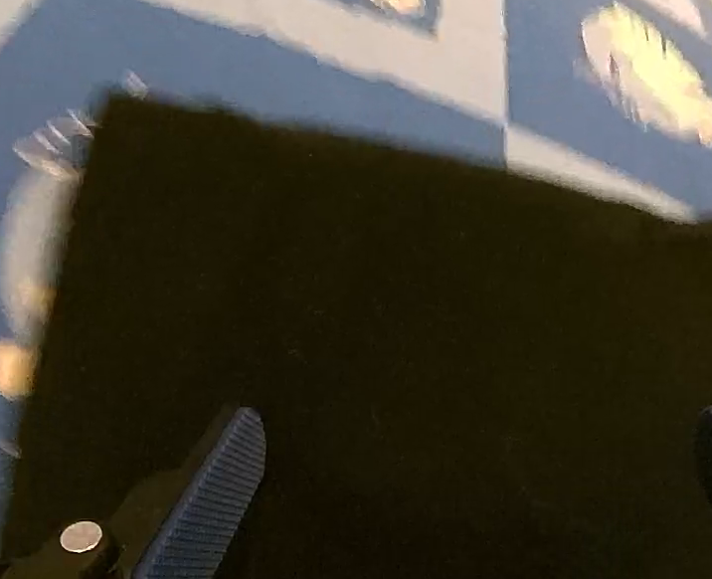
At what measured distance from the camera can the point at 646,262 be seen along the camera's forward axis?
0.793 feet

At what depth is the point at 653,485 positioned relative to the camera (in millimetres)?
196

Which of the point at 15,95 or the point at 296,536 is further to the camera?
the point at 15,95

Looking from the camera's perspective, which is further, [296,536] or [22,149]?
[22,149]

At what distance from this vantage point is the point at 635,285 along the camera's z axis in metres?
0.234

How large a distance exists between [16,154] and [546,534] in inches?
8.51

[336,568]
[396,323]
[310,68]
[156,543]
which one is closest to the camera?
[156,543]

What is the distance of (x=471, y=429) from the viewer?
183 millimetres

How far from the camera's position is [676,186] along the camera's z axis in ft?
1.014

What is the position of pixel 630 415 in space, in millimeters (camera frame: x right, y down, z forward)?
(100, 48, 206)

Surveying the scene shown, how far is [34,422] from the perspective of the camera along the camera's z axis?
14.1cm

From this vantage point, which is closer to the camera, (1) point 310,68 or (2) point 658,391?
(2) point 658,391

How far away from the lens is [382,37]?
279 mm

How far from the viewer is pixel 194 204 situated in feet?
0.574

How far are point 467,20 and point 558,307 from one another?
18.5 centimetres

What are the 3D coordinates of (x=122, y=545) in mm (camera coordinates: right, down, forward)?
(-33, 35, 75)

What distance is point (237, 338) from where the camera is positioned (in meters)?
0.167

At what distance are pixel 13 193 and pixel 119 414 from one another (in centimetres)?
8.9

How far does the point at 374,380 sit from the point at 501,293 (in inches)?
2.33

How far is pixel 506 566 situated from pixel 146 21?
0.248 metres

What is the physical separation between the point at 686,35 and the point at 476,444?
1.434 feet

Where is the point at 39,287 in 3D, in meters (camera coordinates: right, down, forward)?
(-0.099, 0.001, 0.171)

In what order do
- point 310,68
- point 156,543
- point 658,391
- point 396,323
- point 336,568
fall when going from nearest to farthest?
point 156,543
point 336,568
point 396,323
point 658,391
point 310,68
